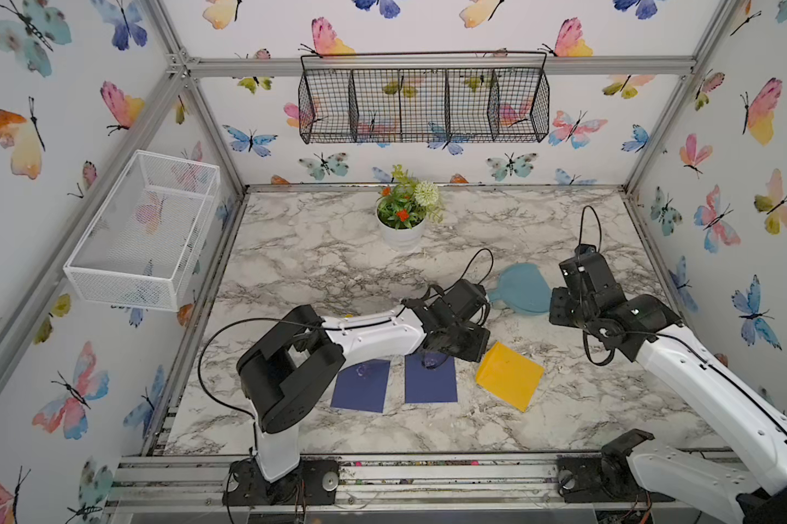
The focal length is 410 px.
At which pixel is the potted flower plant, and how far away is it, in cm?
(403, 207), 97.3 cm
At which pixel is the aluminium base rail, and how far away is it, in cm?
(409, 479), 76.7 cm
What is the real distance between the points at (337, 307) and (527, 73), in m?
0.707
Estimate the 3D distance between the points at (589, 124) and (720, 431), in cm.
83.7
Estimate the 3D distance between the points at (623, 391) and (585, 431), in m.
0.127
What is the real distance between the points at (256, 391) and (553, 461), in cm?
60.0
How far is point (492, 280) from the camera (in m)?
1.034
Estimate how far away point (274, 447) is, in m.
0.569
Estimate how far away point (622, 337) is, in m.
0.542
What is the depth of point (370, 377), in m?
0.877
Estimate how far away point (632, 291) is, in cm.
101.8
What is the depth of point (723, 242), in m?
0.897
